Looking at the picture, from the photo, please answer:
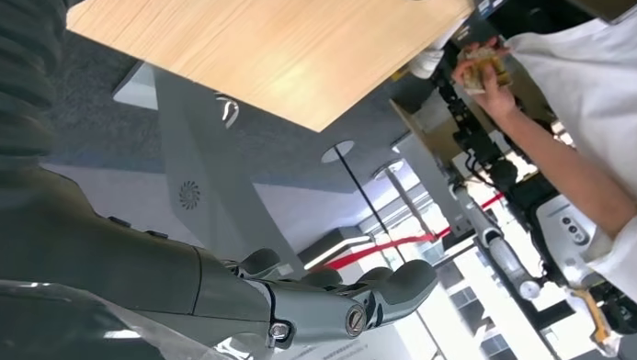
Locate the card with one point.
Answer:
[475, 70]

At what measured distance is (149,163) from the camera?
6.248ft

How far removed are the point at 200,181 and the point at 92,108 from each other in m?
0.585

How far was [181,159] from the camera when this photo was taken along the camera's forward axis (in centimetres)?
126.5

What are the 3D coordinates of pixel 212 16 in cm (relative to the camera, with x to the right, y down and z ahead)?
(-10.5, -16.3, 39.2)

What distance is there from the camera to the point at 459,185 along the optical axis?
2066 millimetres

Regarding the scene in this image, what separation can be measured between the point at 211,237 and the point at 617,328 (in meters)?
1.844

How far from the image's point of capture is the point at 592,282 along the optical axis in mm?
1757

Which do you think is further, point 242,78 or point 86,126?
point 86,126

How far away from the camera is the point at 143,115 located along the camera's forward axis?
1609 millimetres

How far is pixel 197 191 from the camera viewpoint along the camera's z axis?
3.980 feet

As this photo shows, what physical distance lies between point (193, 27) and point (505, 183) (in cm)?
187.1

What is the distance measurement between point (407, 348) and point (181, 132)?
5008 millimetres

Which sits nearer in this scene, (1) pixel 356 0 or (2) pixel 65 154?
(1) pixel 356 0

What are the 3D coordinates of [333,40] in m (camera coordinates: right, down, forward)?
(0.019, -0.185, 0.524)

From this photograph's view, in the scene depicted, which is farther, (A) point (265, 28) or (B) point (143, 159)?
(B) point (143, 159)

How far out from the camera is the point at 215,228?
1166 millimetres

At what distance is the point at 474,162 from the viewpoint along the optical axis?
2.056m
